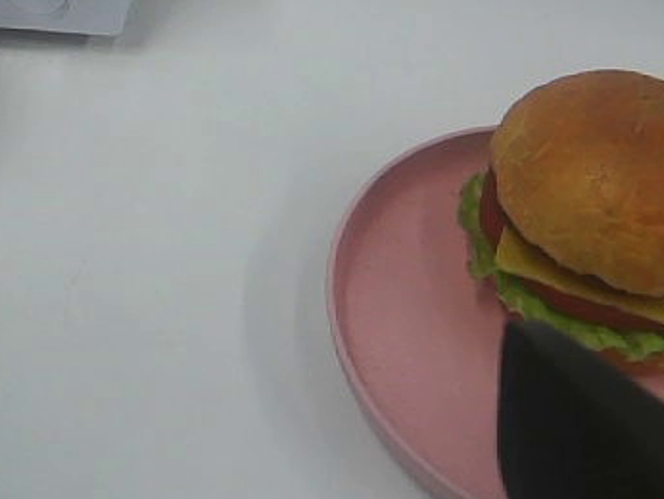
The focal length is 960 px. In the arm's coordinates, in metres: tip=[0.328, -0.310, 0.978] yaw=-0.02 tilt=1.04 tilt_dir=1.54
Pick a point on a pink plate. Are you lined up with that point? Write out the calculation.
Pink plate: pixel (409, 296)
Spot straight below the gripper: below the picture
Gap right in the picture: about 0.094 m
Gap up in the picture: about 0.172 m
Picture right, in the arm's axes = (cos(yaw), sin(yaw)) = (cos(-0.02), sin(-0.02)) = (1.000, -0.020)
Picture up, in the arm's axes = (-sin(yaw), cos(yaw)) = (0.020, 1.000)
Move = gap right * picture right + gap up * picture up = 0.094 * (1.000, -0.020) + 0.172 * (0.020, 1.000) = (0.097, 0.170) m
Target = tip + move = (0.328, -0.310) + (0.097, 0.170) = (0.425, -0.140) m
Distance to move = sqrt(0.097^2 + 0.170^2) = 0.196 m
Lined up (within 0.02 m)? 0.196 >= 0.02, so no
